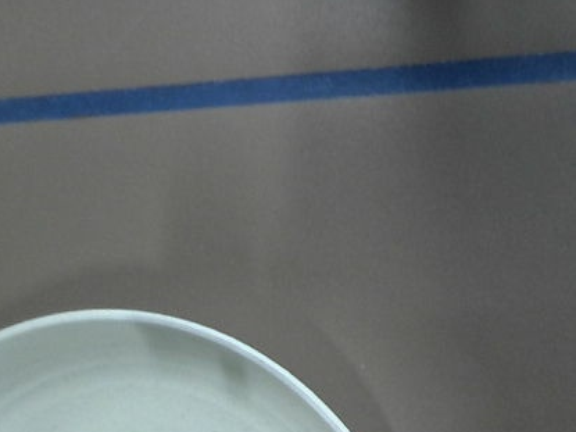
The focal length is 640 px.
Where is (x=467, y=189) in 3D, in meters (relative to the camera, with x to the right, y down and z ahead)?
(0.061, -0.009, 0.214)

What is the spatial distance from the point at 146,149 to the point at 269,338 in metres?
0.082

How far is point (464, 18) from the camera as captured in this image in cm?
21.7

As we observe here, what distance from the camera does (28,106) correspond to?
0.248m

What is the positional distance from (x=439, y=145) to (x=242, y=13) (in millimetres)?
87

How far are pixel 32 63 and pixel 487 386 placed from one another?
0.666 feet

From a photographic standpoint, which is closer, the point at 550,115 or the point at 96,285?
the point at 550,115

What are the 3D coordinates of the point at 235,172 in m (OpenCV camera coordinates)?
(-0.019, -0.015, 0.231)

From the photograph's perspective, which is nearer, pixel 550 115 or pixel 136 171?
pixel 550 115

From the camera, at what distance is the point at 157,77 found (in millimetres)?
238

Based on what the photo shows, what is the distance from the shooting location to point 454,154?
8.48 inches

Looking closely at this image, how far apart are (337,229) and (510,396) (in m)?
0.078

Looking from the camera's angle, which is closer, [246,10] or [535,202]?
[535,202]

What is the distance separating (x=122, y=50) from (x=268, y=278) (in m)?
0.101

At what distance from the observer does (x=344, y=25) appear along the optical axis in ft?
0.739

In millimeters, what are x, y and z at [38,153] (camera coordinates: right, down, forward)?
(-94, -24, 246)

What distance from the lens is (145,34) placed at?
0.240 meters

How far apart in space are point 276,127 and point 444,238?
0.231 ft

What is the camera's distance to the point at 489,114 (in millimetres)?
214

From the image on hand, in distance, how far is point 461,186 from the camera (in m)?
0.214

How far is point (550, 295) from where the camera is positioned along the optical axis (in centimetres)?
20.7
